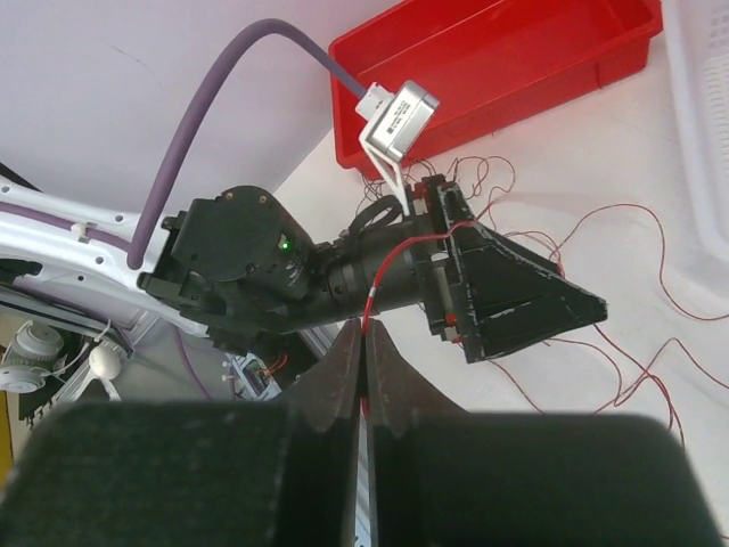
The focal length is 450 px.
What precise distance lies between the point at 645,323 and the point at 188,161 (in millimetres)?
713

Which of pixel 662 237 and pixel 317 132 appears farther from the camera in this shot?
pixel 317 132

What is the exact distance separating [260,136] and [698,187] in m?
0.672

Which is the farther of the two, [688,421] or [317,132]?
[317,132]

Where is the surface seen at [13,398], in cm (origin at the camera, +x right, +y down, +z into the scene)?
(-92.2, 31.1, 115.0)

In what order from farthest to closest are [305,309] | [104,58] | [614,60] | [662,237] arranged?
[104,58], [614,60], [662,237], [305,309]

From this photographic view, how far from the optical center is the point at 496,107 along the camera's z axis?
0.582 meters

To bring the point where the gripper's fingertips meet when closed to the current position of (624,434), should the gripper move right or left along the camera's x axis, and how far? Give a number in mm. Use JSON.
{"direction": "right", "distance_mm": 21}

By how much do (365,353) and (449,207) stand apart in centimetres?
14.5

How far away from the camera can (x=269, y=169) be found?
2.832 ft

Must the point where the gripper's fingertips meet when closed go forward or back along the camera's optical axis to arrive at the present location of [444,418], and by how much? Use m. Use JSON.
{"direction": "back", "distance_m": 0.116}

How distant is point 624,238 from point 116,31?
70.6 centimetres

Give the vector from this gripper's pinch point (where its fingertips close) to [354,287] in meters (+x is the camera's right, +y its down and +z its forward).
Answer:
(-0.005, -0.012, 0.132)

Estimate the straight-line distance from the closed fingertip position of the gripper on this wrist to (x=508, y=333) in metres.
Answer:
0.132

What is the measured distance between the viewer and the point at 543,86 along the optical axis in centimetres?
55.7

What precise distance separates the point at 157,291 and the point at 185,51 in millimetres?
523

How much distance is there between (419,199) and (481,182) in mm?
388

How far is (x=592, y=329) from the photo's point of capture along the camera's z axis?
1.575 feet

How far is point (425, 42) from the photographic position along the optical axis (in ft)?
2.549

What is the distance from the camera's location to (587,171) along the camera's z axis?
0.551m

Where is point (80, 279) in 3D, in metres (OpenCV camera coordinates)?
(-0.283, 0.000, 0.437)

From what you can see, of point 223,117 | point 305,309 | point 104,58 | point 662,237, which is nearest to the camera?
point 305,309

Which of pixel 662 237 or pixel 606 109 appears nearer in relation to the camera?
pixel 662 237

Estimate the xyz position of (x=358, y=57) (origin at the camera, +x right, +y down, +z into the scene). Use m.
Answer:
(-0.013, -0.400, 0.797)

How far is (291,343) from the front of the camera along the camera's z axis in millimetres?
655

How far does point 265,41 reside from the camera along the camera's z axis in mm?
723

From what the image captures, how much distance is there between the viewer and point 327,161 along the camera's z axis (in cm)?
78.3
